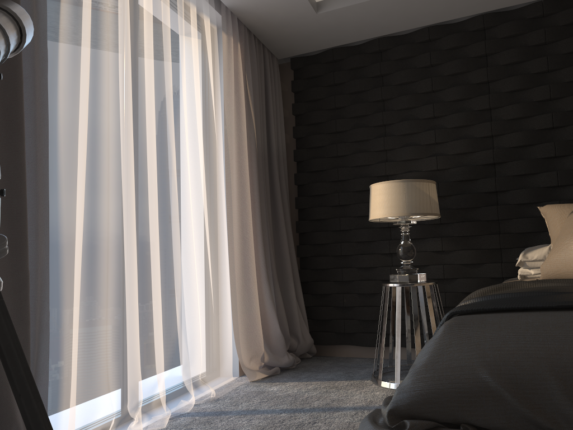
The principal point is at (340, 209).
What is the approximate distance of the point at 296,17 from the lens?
11.6ft

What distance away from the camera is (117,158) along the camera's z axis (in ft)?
7.28

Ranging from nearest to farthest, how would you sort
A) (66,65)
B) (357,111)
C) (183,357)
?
(66,65) → (183,357) → (357,111)

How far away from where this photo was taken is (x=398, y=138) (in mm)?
3776

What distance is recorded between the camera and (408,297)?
3.33 metres

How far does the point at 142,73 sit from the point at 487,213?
2.36m

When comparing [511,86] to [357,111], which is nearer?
[511,86]

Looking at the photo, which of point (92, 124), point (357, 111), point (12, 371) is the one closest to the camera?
point (12, 371)

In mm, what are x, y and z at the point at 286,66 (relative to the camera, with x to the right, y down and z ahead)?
(-470, -1253, 4309)

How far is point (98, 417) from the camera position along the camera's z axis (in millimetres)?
2036

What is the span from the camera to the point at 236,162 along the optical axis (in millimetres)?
3364

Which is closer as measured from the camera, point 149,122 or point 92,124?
point 92,124

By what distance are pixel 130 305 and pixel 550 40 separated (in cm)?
308

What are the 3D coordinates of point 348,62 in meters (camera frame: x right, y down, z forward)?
(0.06, -1.19, 3.98)

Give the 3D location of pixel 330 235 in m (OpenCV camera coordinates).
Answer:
(-0.08, 0.20, 3.94)

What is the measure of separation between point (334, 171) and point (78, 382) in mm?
2425

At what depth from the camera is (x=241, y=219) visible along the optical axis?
3.33 m

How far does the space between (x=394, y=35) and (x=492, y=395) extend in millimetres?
3231

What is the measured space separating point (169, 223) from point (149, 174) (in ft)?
0.97

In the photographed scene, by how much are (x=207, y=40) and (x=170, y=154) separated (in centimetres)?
92

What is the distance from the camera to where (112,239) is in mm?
2178

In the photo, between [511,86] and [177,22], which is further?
[511,86]

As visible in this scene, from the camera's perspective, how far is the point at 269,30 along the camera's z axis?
370 centimetres
